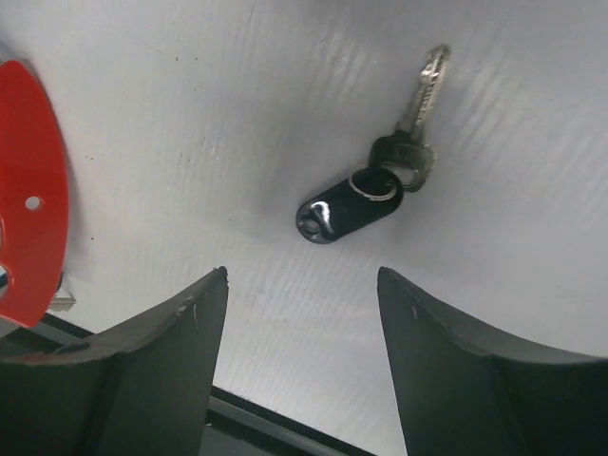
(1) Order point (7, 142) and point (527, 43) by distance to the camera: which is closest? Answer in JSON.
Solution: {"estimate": "point (527, 43)"}
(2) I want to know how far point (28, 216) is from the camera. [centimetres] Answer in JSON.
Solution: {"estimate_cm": 16.1}
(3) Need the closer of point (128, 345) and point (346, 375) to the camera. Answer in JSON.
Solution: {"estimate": "point (128, 345)"}
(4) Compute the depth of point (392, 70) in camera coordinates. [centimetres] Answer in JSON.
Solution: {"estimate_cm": 13.3}
